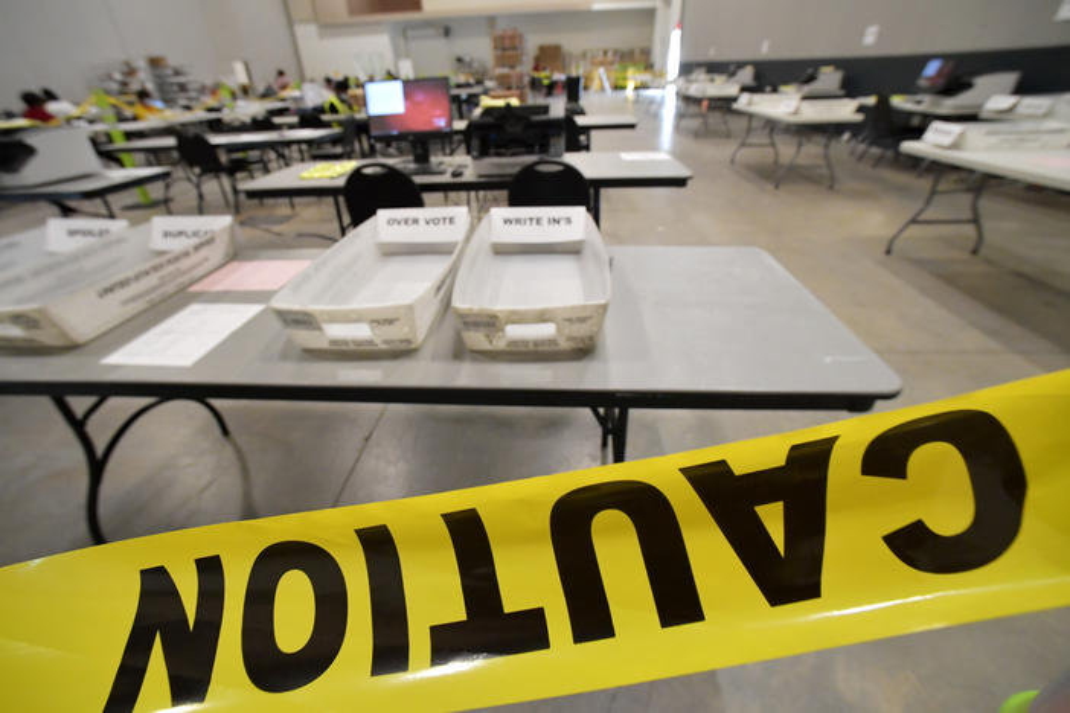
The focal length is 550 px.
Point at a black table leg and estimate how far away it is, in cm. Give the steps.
Pixel: (110, 447)
Endpoints: (86, 495), (182, 398)
Span in pixels = √((182 − 86)² + (495 − 398)²) = 136 px
Physical span ≈ 38.6 cm
Depth = focal length × physical span ÷ span in pixels = 550 × 38.6 ÷ 136 = 156.1 cm
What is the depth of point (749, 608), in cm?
79.2
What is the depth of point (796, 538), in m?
0.81
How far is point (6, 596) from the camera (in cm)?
81.4
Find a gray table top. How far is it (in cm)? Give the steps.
Pixel: (470, 182)
Endpoints: (238, 185), (689, 169)
Span in pixels = √((689 − 238)² + (185 − 169)²) = 451 px
Physical span ≈ 218.5 cm
Depth = focal length × physical span ÷ span in pixels = 550 × 218.5 ÷ 451 = 266.5 cm
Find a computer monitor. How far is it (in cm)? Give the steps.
Pixel: (410, 116)
Endpoints: (383, 81), (444, 169)
Span in pixels = √((444 − 383)² + (169 − 81)²) = 107 px
Physical span ≈ 51.8 cm
Depth = focal length × physical span ÷ span in pixels = 550 × 51.8 ÷ 107 = 266.3 cm
